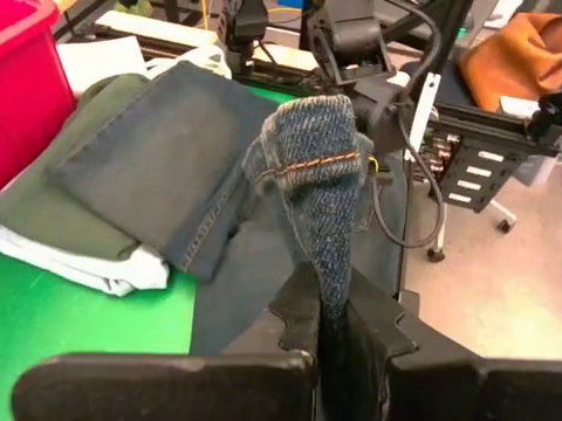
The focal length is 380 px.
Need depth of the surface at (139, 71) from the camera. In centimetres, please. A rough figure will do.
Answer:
About 74 centimetres.
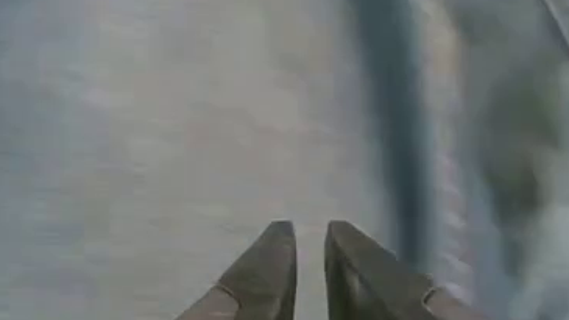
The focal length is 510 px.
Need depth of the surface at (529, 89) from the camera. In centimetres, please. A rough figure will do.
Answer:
About 24 centimetres.
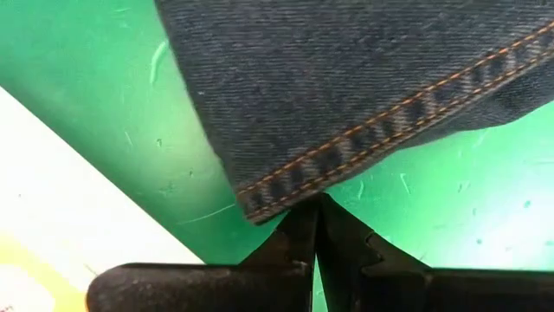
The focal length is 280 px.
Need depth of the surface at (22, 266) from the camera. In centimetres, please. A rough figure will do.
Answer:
About 10 centimetres.
